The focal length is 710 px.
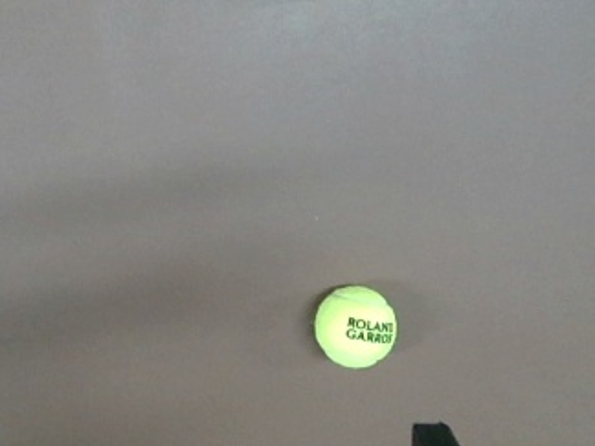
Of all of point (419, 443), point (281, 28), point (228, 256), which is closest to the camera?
point (419, 443)

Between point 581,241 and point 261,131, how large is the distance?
0.299 meters

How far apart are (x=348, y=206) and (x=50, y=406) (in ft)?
1.086

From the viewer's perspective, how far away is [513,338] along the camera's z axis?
26.12 inches

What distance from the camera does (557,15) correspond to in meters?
0.598

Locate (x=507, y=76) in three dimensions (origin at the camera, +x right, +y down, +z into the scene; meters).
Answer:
(0.177, -0.125, 0.608)

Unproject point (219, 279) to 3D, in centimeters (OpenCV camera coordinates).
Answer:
(-7.1, 5.0, 63.6)

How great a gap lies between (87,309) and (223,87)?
0.769 feet

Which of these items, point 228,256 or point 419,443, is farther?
point 228,256

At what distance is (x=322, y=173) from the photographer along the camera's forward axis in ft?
2.030

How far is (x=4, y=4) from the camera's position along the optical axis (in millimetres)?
570

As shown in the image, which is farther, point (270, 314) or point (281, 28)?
point (270, 314)

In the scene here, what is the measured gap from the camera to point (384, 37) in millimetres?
595

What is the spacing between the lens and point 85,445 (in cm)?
66.6

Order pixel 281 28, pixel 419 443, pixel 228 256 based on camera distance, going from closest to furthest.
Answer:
pixel 419 443 < pixel 281 28 < pixel 228 256

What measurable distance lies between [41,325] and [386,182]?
0.335m

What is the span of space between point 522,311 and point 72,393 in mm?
417

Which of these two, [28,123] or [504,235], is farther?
[504,235]

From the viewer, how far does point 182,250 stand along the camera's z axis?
24.72 inches

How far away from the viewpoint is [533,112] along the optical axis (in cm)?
61.6

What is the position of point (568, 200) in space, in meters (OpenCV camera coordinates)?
(0.235, -0.020, 0.636)

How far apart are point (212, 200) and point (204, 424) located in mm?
212

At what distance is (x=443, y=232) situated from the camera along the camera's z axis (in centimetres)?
63.7
